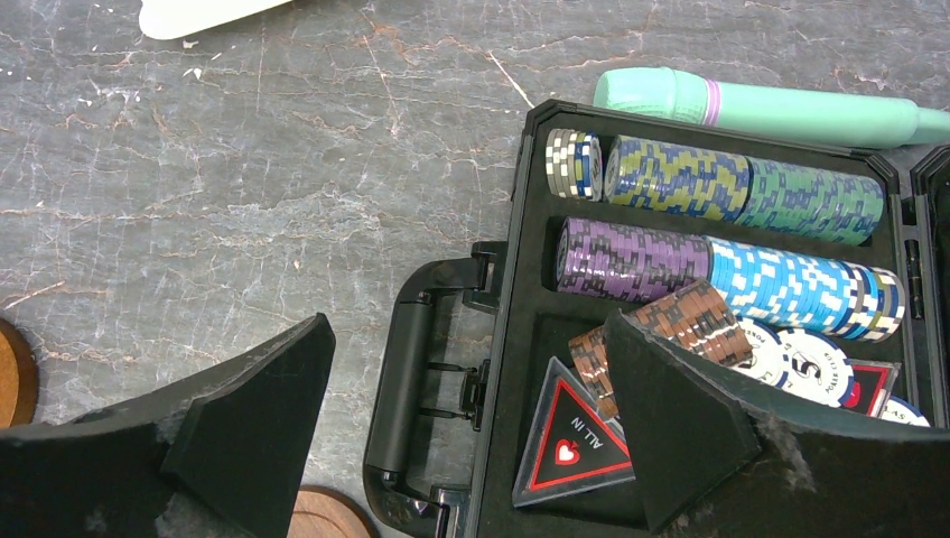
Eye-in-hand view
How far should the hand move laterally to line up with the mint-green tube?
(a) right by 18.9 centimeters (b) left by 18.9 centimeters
(a)
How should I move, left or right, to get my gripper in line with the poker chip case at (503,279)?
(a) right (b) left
(a)
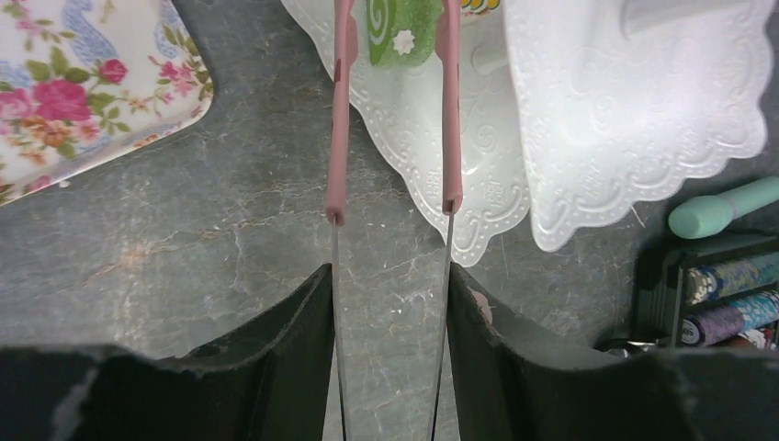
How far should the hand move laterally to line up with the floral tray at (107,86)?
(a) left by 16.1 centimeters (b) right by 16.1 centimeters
(a)
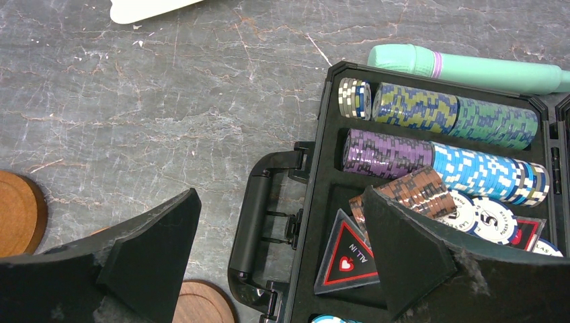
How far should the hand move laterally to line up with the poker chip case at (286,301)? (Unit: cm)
right by 0.3 centimeters
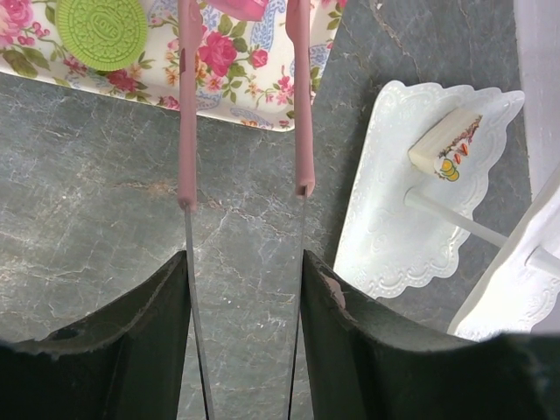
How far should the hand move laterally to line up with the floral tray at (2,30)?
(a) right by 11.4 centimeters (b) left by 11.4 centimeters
(b)
